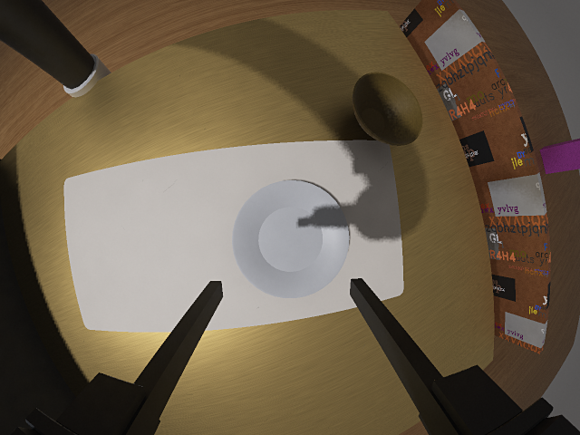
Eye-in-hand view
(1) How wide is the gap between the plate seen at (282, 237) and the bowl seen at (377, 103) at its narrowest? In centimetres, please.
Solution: 10.4 centimeters.
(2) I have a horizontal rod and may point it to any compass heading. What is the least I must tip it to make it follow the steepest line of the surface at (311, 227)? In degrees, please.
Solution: 0°.
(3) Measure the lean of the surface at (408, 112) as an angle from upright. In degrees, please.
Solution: 30°.
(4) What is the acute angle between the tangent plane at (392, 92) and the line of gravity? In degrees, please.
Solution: 31°.
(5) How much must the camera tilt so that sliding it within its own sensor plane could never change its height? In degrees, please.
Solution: 9°.
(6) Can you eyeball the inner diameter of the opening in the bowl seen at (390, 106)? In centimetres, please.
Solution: 11.8 centimeters.
